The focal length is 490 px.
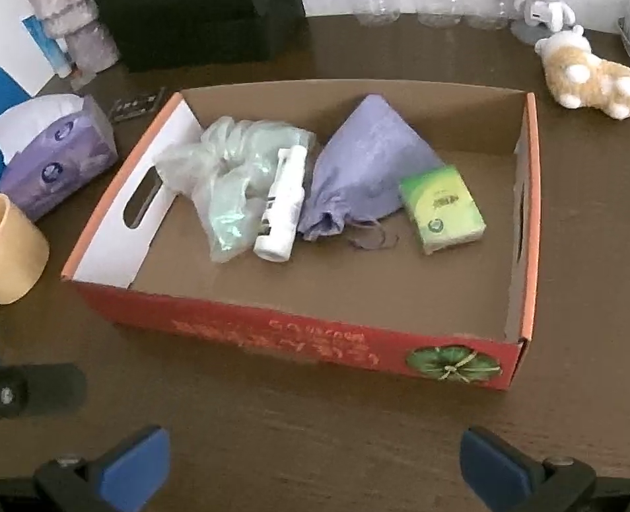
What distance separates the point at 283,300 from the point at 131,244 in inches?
6.06

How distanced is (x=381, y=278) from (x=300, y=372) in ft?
0.308

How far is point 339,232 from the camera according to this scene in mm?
367

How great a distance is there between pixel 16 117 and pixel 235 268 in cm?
32.7

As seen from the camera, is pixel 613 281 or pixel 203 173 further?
pixel 203 173

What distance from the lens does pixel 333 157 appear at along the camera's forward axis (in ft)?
1.277

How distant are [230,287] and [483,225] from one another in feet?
0.670

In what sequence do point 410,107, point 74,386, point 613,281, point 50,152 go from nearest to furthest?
1. point 74,386
2. point 613,281
3. point 410,107
4. point 50,152

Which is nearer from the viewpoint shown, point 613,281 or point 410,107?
point 613,281

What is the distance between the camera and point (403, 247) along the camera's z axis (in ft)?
1.249

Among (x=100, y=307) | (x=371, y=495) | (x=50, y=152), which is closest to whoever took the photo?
(x=371, y=495)

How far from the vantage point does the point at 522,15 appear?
0.537 meters

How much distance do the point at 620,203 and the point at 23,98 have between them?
68.0cm

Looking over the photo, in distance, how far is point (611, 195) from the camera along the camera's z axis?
1.217ft

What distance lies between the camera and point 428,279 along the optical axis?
359 millimetres

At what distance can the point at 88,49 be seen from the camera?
70.4 cm

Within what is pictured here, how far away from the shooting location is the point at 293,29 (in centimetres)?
64.5

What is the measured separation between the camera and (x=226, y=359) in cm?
35.9

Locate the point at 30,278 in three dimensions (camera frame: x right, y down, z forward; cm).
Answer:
(-29.9, 1.6, 45.7)

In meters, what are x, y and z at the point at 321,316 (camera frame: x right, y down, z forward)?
(0.005, 0.044, 0.362)

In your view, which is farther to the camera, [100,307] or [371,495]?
[100,307]

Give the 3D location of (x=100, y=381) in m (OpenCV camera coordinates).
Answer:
(-0.180, 0.101, 0.374)

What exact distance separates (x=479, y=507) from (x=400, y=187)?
9.71 inches
